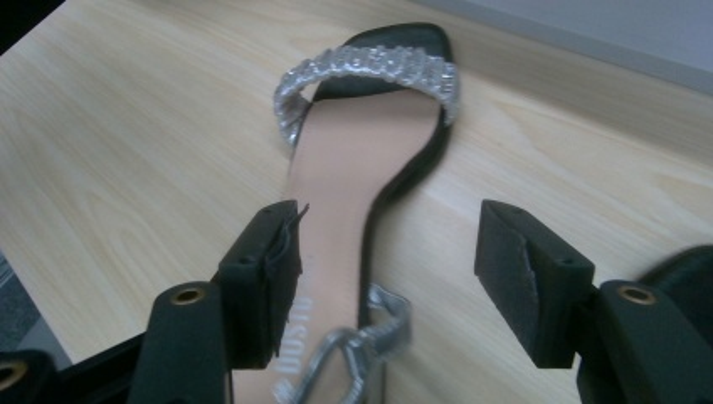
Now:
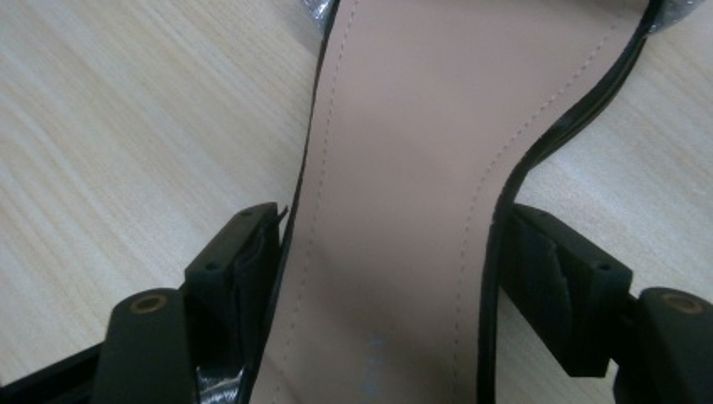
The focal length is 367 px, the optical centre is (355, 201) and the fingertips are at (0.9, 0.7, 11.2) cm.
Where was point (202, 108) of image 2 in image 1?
[235, 197]
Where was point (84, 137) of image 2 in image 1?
[168, 222]
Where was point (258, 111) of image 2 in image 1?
[264, 194]
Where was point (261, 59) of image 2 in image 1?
[266, 169]
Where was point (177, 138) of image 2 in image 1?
[220, 215]
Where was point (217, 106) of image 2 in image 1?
[243, 195]
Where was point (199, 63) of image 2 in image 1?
[234, 176]
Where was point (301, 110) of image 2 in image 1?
[286, 186]
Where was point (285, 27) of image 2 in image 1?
[277, 152]
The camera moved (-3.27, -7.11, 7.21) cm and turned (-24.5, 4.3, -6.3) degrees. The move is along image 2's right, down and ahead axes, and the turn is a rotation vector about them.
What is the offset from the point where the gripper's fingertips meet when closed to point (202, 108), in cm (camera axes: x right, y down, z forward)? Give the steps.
Match in image 1: (235, 197)
Lens distortion: small
Without the rotation = (235, 197) rotated by (24.5, -4.3, 6.3) degrees = (198, 9)
Disparity in y = 9 - 108 = -99 px
Pixels from centre = 9 - 201 = -192 px
Depth = (focal length * move down - pixels from centre * move ahead) / disparity = (367 * (-7.11) - (-192) * 7.21) / (-99) = (-2609.37 - (-1384.32)) / (-99) = -1225.05 / (-99) = 12.4 cm
Right of the camera = (x - centre x) * depth / focal length = (202 - 355) * 12.4 / 367 = -5.2 cm
Down from the camera = (y - centre y) * depth / focal length = (108 - 201) * 12.4 / 367 = -3.1 cm
Offset = (right, down, depth) - fingertips = (-5.2, -3.1, 12.4) - (0.9, 0.7, 11.2) = (-6.1, -3.8, 1.2) cm
Between the fingers? no
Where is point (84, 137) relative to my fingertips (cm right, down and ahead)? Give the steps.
Match in image 1: (168, 222)
Lens distortion: small
Without the rotation = (168, 222) rotated by (24.5, -4.3, 6.3) degrees = (121, 30)
Disparity in y = 30 - 137 = -107 px
Pixels from centre = 30 - 201 = -171 px
Depth = (focal length * move down - pixels from centre * move ahead) / disparity = (367 * (-7.11) - (-171) * 7.21) / (-107) = (-2609.37 - (-1232.91)) / (-107) = -1376.46 / (-107) = 12.9 cm
Right of the camera = (x - centre x) * depth / focal length = (84 - 355) * 12.9 / 367 = -9.5 cm
Down from the camera = (y - centre y) * depth / focal length = (137 - 201) * 12.9 / 367 = -2.2 cm
Offset = (right, down, depth) - fingertips = (-9.5, -2.2, 12.9) - (0.9, 0.7, 11.2) = (-10.4, -2.9, 1.7) cm
Between the fingers? no
